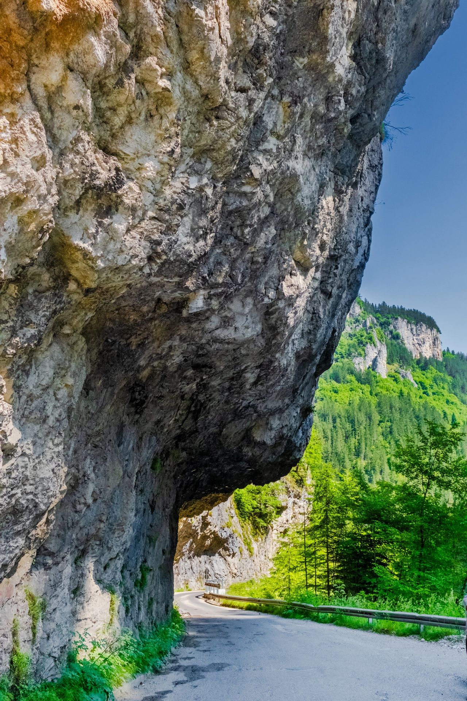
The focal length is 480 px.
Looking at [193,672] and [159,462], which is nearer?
[193,672]

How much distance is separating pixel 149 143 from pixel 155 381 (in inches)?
187

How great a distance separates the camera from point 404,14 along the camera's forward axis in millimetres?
9211

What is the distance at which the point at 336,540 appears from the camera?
18156 millimetres

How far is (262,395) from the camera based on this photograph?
11703 mm

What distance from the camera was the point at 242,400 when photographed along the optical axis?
11.8m

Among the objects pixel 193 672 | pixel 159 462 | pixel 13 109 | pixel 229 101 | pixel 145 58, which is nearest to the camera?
pixel 13 109

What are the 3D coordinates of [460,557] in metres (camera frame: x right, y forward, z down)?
(7.44, 15.82, 6.77)

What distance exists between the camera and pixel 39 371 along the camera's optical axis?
5.29 m

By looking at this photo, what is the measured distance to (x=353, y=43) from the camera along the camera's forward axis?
8109 mm

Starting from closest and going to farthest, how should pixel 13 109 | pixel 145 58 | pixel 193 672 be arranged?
pixel 13 109, pixel 145 58, pixel 193 672

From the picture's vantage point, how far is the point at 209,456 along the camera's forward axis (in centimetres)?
1419

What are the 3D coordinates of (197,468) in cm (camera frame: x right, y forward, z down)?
(-110, 1495, 365)

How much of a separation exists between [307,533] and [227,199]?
51.8 feet

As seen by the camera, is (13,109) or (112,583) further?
(112,583)

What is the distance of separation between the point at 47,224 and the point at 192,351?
4.74 meters

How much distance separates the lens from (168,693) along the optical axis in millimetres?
6633

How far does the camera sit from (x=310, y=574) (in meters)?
20.5

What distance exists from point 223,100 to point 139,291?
8.47 ft

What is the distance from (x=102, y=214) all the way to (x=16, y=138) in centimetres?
128

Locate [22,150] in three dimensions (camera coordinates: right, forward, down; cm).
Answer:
(-173, 396, -164)

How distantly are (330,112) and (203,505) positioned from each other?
17.2m

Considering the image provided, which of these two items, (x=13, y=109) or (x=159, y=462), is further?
(x=159, y=462)
